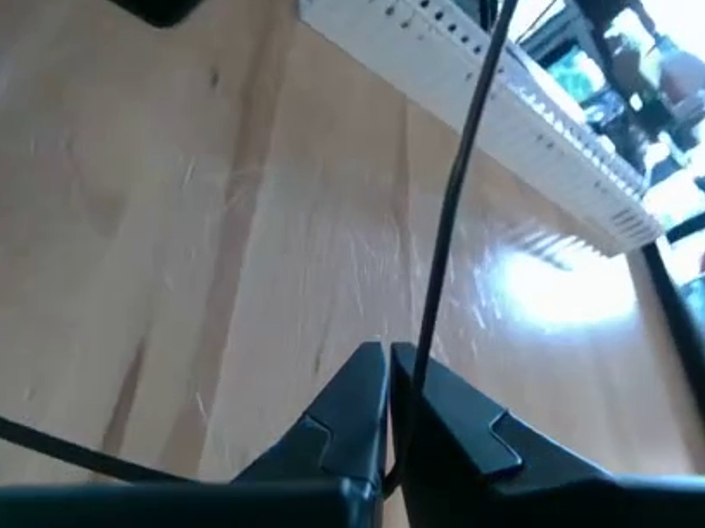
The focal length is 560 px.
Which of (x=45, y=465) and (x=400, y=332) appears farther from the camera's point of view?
(x=400, y=332)

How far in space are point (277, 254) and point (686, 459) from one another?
36.6 centimetres

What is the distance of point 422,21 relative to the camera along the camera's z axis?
33.3cm

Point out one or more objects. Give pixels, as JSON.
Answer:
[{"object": "thin dark ziptie strip", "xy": [458, 152]}]

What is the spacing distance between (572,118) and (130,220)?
1.315 ft

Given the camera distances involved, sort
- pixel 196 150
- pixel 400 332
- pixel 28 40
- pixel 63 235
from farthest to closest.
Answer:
pixel 400 332, pixel 196 150, pixel 28 40, pixel 63 235

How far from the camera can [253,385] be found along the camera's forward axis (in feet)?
0.585

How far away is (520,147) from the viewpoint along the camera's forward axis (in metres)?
0.420

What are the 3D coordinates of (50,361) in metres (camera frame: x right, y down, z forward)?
(-0.077, 0.025, 0.139)

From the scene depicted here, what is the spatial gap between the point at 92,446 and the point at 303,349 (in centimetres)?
8.1

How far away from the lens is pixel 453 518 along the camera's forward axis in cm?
6.6

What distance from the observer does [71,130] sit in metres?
0.176

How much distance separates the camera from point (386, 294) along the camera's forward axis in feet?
0.821

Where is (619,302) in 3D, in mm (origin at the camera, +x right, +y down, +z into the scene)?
(221, 32, 465)

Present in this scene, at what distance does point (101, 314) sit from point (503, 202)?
0.302m

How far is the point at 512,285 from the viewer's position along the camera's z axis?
340 mm

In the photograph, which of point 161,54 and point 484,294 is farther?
point 484,294

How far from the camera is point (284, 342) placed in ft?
0.641
